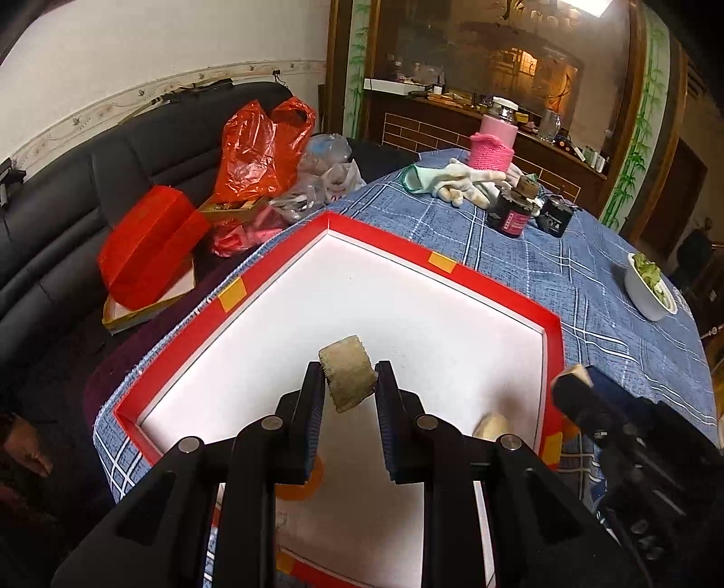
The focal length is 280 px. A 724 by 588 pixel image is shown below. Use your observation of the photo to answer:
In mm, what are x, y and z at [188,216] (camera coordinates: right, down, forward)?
(-399, -199, 593)

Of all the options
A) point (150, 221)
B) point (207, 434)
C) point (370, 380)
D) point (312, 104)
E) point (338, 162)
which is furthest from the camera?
point (312, 104)

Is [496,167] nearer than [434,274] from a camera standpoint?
No

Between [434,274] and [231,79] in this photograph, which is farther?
[231,79]

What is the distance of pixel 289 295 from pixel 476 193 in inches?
13.51

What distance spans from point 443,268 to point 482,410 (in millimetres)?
133

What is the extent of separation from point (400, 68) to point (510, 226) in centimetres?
134.3

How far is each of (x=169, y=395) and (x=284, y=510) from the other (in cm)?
10.8

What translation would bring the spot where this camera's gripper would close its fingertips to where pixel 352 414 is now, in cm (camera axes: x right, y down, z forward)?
(0.3, 4.0, 3.6)

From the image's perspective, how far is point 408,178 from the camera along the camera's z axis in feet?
1.272

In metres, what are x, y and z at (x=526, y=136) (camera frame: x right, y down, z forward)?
(0.735, -0.660, 0.835)

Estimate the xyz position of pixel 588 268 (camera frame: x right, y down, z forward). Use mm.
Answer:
(383, -44, 322)

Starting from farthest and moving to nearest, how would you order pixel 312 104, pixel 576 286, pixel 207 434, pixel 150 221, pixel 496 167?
pixel 312 104, pixel 150 221, pixel 496 167, pixel 576 286, pixel 207 434

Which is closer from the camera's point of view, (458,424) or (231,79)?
(458,424)

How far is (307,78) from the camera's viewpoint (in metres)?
1.286

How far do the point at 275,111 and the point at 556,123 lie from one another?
1.074 meters

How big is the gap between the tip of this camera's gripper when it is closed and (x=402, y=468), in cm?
6.8

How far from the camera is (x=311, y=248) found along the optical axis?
0.895 ft

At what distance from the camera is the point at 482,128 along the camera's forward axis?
15.15 inches

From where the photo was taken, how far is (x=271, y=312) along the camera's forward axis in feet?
0.707

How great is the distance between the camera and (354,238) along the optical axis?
28.2 cm

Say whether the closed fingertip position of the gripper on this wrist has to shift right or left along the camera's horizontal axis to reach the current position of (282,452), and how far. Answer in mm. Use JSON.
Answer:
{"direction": "left", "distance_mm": 19}

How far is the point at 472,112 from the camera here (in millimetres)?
908

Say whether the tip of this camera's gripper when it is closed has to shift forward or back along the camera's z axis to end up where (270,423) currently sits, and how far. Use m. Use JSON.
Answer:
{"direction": "back", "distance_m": 0.051}

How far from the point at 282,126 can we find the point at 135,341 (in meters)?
0.704

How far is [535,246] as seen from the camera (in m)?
0.347

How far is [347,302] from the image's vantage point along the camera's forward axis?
23.0cm
